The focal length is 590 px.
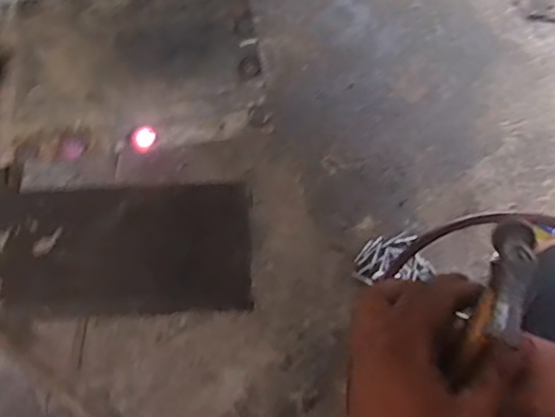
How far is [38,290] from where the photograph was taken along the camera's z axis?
44.7 cm

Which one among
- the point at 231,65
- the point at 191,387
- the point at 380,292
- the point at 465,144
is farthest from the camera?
the point at 465,144

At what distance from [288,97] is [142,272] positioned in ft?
1.979

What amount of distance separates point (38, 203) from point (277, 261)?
0.556m

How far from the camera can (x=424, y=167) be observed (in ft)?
3.288

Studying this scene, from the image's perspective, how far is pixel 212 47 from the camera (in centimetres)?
49.8

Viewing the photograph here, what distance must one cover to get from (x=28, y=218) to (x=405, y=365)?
0.295 m

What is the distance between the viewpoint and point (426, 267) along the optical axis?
953mm

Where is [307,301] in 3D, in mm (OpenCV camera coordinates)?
(46, 143, 962)

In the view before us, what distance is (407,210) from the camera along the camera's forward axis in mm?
986

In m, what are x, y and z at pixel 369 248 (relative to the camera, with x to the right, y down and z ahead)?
(0.145, 0.060, 0.961)

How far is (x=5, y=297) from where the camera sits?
443mm

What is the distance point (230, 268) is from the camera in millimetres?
448

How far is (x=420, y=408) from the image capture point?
36.9 centimetres

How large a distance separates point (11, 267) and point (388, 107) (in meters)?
0.724

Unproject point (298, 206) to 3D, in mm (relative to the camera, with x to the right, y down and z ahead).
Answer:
(33, -6, 981)

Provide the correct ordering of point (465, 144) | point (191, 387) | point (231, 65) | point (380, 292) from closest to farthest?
point (380, 292), point (231, 65), point (191, 387), point (465, 144)

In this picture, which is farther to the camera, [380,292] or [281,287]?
[281,287]

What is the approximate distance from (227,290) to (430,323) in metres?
0.146

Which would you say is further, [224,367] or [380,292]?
[224,367]

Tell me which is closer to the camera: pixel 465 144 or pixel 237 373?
pixel 237 373

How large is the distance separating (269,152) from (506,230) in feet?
1.974

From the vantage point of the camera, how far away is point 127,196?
1.522 feet
